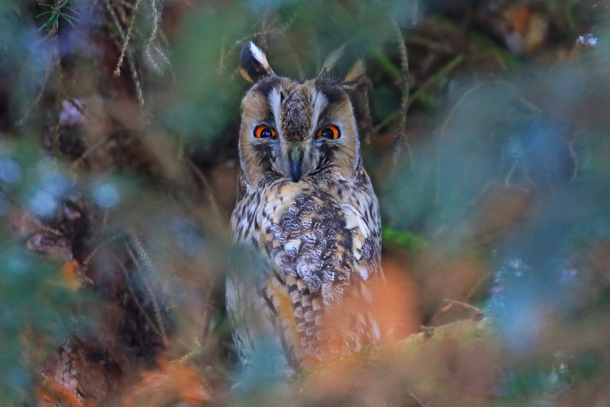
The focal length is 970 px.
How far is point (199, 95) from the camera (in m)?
0.790
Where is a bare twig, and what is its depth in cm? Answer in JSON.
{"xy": [405, 98], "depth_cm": 99.1}
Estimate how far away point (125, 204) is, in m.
0.765
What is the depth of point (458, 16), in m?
1.217
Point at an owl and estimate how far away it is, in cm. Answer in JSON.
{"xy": [303, 222], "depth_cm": 96.1}
